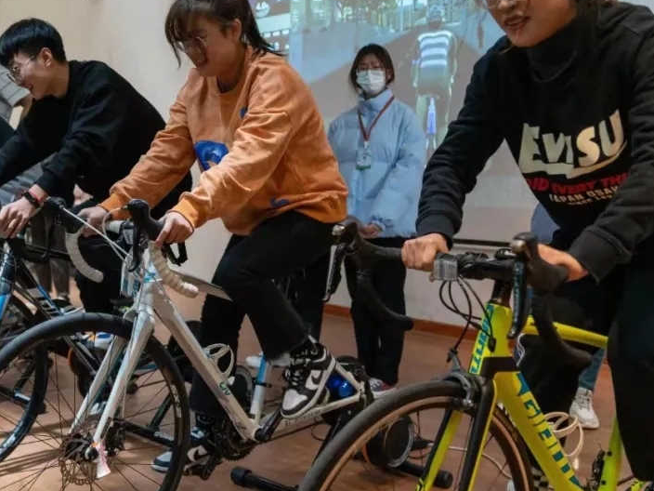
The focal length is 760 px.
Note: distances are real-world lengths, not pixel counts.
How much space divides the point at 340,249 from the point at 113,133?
4.46 ft

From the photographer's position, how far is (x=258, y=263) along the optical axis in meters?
1.91

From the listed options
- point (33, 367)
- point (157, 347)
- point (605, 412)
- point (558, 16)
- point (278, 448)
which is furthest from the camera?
point (605, 412)

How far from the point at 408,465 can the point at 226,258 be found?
0.94 meters

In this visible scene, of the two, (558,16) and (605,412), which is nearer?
(558,16)

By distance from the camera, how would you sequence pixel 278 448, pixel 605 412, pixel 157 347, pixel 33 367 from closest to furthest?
pixel 157 347 → pixel 33 367 → pixel 278 448 → pixel 605 412

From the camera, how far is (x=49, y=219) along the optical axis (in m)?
2.23

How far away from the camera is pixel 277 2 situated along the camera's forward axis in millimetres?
5755

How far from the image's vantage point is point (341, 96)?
17.6 feet

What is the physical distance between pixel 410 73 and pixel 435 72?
193 mm

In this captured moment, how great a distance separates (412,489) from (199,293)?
0.93 metres

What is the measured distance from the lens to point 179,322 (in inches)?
70.7

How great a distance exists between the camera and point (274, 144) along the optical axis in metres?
1.83

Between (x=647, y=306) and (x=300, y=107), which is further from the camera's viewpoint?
(x=300, y=107)

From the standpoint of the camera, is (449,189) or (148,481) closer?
(449,189)

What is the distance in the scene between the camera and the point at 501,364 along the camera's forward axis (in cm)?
126

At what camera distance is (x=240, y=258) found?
1909 millimetres

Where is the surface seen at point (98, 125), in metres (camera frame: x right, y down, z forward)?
(-0.75, -0.39, 2.42)

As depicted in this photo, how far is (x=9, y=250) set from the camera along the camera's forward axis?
2150mm

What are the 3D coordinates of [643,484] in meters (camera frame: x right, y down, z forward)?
(0.65, 0.49, 1.63)

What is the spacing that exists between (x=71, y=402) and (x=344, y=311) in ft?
8.84

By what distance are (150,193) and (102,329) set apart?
1.80 ft

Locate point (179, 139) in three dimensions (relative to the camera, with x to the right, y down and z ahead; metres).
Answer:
(-0.43, -0.31, 2.16)
